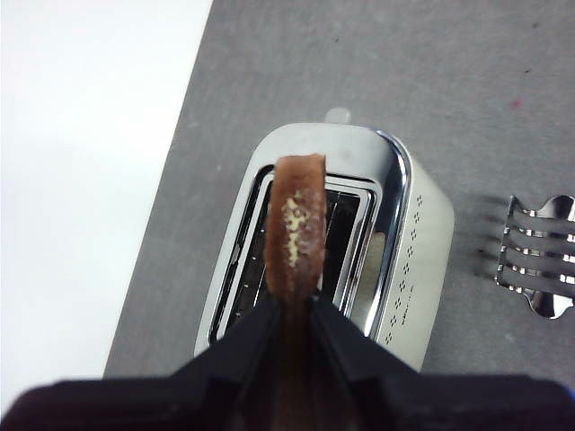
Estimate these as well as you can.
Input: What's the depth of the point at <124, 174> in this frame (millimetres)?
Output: Approx. 667 mm
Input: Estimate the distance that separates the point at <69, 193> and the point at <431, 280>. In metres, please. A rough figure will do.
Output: Approx. 0.52 m
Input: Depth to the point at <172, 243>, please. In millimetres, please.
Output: Approx. 670 mm
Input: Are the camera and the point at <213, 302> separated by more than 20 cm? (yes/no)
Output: Yes
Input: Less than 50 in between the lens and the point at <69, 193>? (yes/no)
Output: Yes
